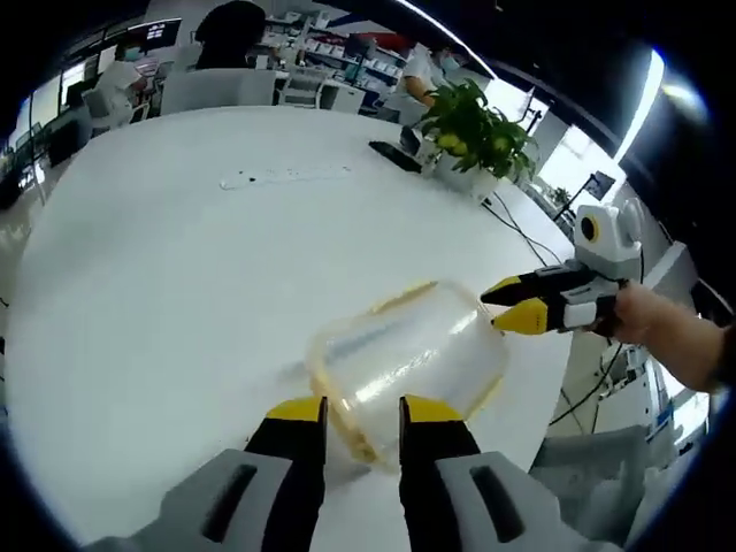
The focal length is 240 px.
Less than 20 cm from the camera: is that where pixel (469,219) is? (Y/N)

N

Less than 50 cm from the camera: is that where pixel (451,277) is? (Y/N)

Y

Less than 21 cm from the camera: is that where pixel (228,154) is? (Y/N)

N

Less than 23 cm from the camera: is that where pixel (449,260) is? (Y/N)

N

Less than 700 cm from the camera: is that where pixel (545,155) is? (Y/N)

Y

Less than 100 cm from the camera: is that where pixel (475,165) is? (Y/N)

Y

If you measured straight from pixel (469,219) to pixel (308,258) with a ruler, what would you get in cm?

44.6

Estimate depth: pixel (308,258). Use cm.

28.3

